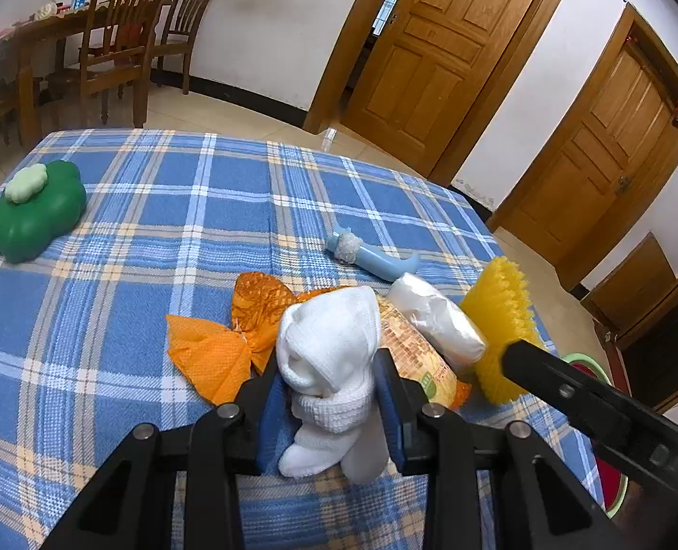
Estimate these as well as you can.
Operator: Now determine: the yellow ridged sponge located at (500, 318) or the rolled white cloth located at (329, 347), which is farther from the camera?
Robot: The yellow ridged sponge.
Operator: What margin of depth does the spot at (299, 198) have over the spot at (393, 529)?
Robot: About 14.1 centimetres.
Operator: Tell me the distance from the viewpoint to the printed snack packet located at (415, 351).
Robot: About 15.1 centimetres.
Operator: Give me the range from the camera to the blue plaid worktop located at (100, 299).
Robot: About 12.1 centimetres.
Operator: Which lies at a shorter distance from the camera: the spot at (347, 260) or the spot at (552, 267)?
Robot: The spot at (347, 260).
